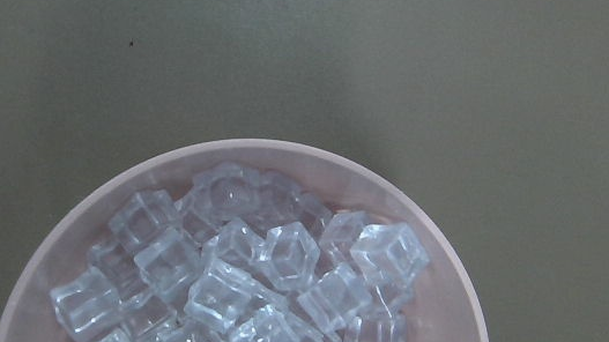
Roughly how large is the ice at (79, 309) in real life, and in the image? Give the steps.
Actual size ≈ 2.8 cm
Edges: (59, 322), (115, 288)
Size in pixels = √((115 - 59)² + (322 - 288)²) = 66 px
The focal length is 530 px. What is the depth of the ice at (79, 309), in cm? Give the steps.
Distance from the camera = focal length · actual size / size in pixels = 530 · 2.8 / 66 = 22.5 cm
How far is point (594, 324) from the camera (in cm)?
32.9
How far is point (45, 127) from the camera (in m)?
0.296
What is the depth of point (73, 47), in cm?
29.7
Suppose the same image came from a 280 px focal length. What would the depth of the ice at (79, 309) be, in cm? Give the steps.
Distance from the camera = focal length · actual size / size in pixels = 280 · 2.8 / 66 = 11.9 cm
